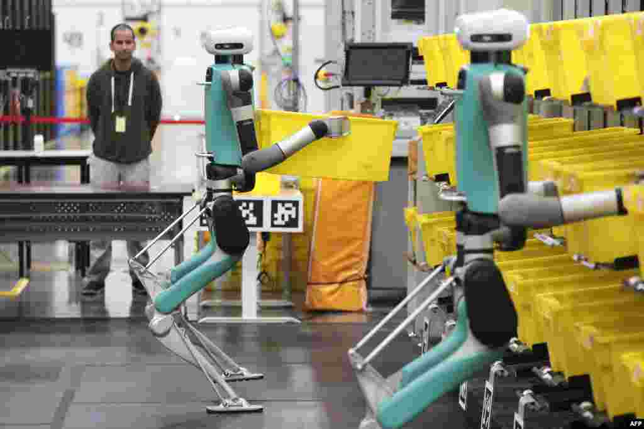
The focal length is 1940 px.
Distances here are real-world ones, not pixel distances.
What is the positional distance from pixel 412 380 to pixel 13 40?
1047 centimetres

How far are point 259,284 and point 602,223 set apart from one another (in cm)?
888

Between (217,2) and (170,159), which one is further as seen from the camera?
(217,2)

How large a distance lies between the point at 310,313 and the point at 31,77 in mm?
4319

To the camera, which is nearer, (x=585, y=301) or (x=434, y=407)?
(x=585, y=301)

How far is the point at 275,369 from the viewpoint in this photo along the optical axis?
428 inches

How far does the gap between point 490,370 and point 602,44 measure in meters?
2.19

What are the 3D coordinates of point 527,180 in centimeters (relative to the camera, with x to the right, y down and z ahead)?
(64, -11, 610)

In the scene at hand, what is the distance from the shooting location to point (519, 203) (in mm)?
5696

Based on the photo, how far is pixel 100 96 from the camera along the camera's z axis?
14.2 metres

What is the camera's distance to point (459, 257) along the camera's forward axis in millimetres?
6475

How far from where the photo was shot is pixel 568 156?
725 centimetres

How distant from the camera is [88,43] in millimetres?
40503

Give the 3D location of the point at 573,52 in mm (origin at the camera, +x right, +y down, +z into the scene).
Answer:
(847, -546, 6537)

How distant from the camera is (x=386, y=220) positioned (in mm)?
13745

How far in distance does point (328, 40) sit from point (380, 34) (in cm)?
141

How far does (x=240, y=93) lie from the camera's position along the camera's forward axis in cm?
899

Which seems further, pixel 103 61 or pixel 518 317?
pixel 103 61

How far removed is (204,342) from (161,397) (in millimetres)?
422

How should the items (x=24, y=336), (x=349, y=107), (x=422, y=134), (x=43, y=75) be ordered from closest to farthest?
(x=422, y=134) → (x=24, y=336) → (x=349, y=107) → (x=43, y=75)

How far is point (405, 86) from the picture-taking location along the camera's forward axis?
13807mm

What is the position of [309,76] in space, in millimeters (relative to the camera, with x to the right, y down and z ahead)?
(-235, -2645, 37324)

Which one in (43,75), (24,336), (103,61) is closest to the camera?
(24,336)
